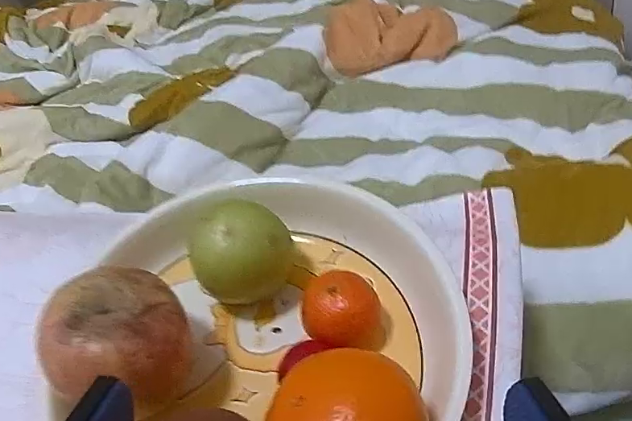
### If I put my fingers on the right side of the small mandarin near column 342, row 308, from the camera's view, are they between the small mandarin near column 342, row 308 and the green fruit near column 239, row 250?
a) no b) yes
a)

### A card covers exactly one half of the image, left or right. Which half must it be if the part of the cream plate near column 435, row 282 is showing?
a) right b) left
b)

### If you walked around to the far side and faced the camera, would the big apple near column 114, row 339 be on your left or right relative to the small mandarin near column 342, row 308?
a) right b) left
a)

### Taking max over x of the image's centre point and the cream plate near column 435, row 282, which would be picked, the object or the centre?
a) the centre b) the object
b)

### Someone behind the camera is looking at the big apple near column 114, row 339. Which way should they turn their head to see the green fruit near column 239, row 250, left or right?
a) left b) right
b)

